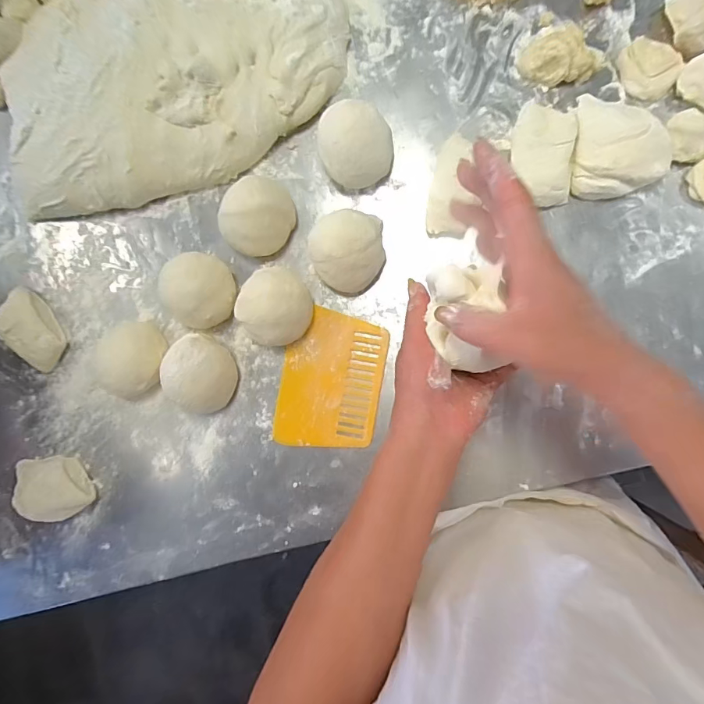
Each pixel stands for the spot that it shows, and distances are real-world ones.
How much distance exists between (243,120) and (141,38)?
142 millimetres

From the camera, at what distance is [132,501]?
538mm

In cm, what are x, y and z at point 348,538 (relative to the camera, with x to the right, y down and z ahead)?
(-0.3, 14.1, 32.7)

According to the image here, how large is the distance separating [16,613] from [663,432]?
73.0 cm

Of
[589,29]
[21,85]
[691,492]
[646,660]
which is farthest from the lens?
[21,85]

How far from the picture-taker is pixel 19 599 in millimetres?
548

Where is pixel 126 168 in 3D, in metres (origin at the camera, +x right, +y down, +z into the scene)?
(-0.255, -0.207, 0.493)

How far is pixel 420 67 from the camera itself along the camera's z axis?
0.489m

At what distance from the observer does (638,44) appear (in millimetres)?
441

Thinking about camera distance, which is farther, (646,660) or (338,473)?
(338,473)

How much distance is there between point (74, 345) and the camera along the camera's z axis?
55.1 cm

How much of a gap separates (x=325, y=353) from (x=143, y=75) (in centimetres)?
36.6

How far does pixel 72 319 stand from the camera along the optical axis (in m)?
0.554

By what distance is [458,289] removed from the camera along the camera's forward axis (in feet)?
1.038

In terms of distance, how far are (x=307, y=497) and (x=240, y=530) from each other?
0.089 m

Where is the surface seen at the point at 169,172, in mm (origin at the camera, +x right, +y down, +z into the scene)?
(-213, -209, 507)

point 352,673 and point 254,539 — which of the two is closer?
point 352,673

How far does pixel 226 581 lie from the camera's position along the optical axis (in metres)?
1.489

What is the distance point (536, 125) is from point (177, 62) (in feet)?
1.282

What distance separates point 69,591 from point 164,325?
355 mm

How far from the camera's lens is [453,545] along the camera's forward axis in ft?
1.208

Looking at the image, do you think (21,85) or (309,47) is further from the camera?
(21,85)

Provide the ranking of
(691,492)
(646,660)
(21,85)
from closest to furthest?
(646,660) < (691,492) < (21,85)
